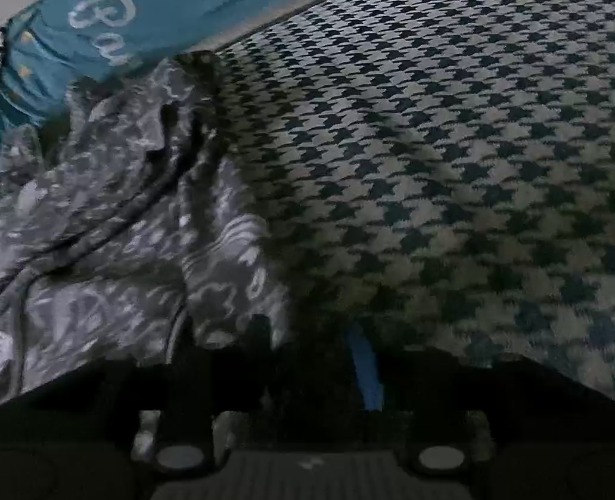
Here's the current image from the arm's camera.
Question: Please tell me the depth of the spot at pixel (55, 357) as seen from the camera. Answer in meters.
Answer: The estimated depth of the spot at pixel (55, 357) from the camera is 0.228 meters.

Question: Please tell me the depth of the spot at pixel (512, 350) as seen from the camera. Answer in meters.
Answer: The estimated depth of the spot at pixel (512, 350) from the camera is 0.157 meters.

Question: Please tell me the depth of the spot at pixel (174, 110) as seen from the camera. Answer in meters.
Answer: The estimated depth of the spot at pixel (174, 110) from the camera is 0.339 meters.

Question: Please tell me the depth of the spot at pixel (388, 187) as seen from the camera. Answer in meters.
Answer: The estimated depth of the spot at pixel (388, 187) from the camera is 0.236 meters.

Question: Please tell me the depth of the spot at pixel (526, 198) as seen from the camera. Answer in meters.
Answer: The estimated depth of the spot at pixel (526, 198) from the camera is 0.195 meters.

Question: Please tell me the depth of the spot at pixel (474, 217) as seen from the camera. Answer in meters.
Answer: The estimated depth of the spot at pixel (474, 217) from the camera is 0.201 meters.

